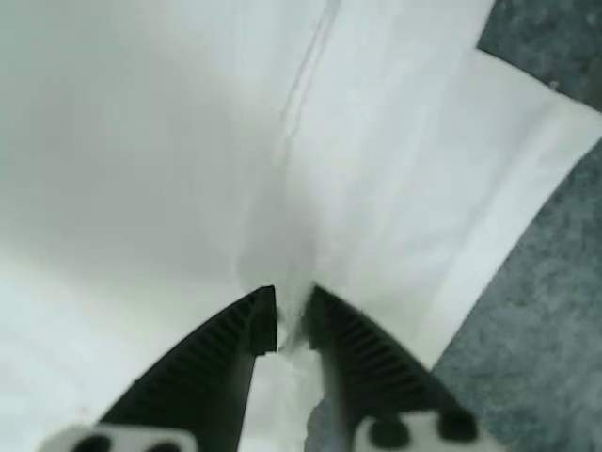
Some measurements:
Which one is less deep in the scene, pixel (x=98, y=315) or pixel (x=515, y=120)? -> Going with pixel (x=515, y=120).
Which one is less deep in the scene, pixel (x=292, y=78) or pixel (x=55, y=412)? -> Going with pixel (x=292, y=78).
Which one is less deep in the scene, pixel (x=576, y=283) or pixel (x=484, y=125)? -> Going with pixel (x=484, y=125).
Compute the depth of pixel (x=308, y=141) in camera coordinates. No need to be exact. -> 13 cm from the camera.
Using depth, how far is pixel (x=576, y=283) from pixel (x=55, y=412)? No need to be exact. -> The distance is about 21 cm.
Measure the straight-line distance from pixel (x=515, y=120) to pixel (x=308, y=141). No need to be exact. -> Straight line: 6 cm.
